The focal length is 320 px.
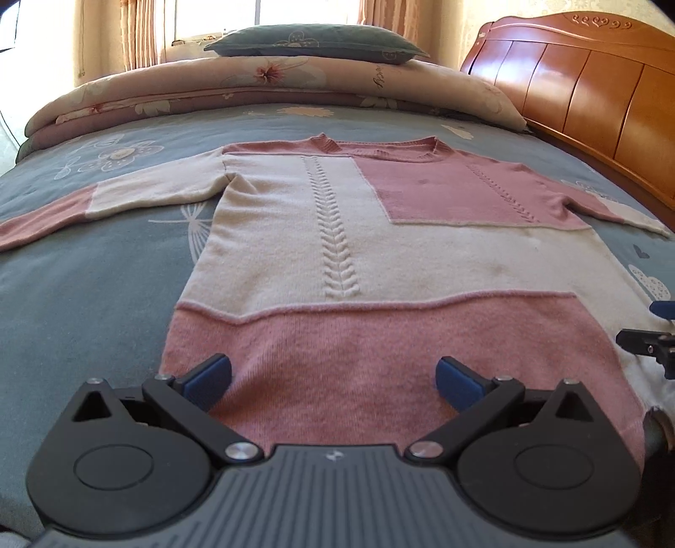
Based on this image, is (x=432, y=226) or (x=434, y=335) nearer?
(x=434, y=335)

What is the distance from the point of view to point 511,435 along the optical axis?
0.059 m

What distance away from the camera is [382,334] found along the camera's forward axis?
0.169 meters

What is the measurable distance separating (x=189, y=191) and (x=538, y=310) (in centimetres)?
32.5

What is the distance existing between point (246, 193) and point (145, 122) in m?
0.755

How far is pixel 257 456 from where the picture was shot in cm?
5.8

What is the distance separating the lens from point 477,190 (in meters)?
0.349

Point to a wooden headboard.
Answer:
(591, 93)

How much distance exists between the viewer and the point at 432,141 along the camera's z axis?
48.0 centimetres

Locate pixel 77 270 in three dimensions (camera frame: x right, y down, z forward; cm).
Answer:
(-21.1, -1.1, 19.5)

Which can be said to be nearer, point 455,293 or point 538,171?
point 455,293

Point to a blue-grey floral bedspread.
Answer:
(85, 287)

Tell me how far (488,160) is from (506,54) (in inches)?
47.49

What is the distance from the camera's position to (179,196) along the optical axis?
274 millimetres

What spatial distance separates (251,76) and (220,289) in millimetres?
860

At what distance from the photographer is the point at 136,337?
15.7cm

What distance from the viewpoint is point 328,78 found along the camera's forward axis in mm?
785

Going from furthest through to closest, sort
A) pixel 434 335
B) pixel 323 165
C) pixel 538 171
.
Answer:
pixel 538 171 → pixel 323 165 → pixel 434 335

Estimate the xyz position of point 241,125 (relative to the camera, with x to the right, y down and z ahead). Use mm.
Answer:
(-191, -330, 573)
